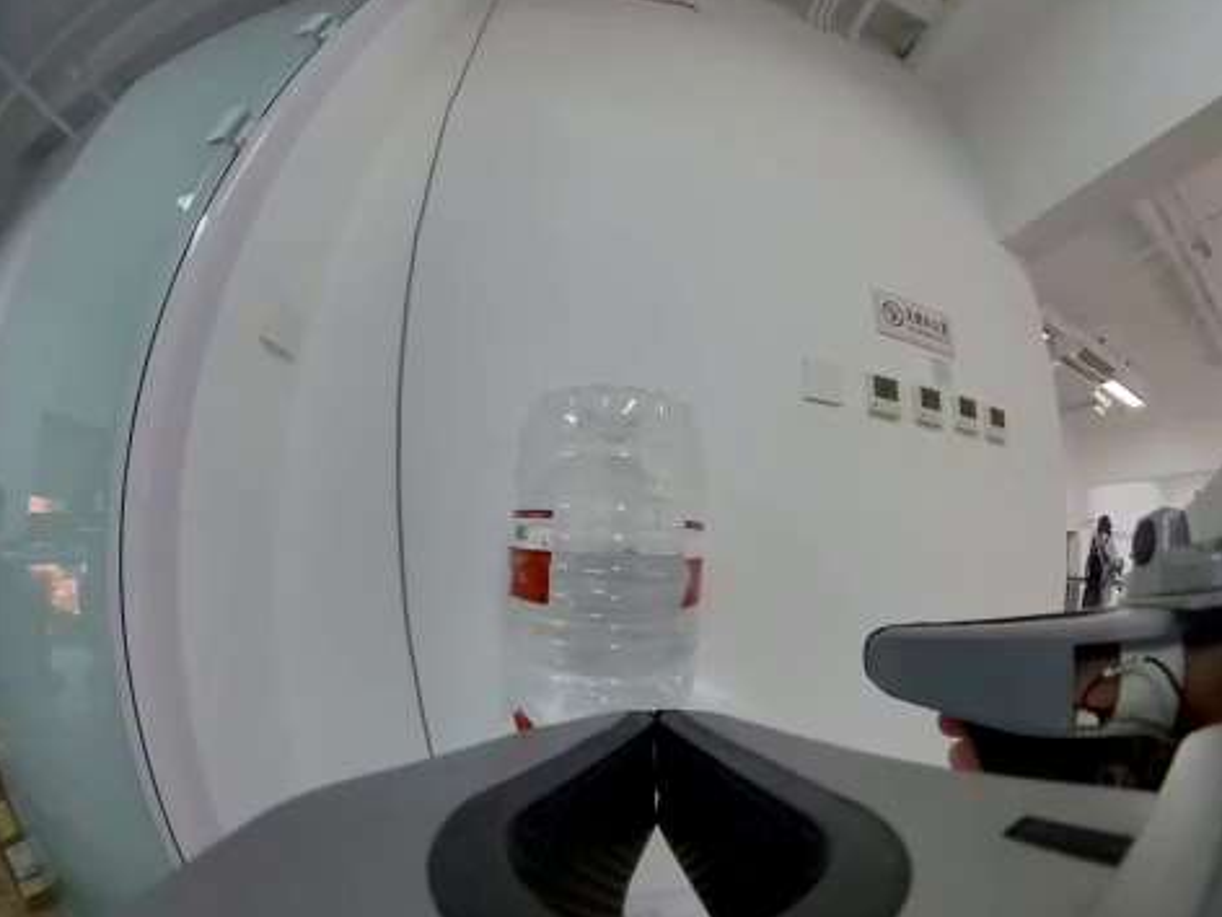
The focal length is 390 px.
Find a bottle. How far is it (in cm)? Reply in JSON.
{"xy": [604, 563], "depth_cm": 40.5}
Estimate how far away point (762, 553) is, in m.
0.699
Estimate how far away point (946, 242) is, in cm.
86.9
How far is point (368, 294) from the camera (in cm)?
57.6
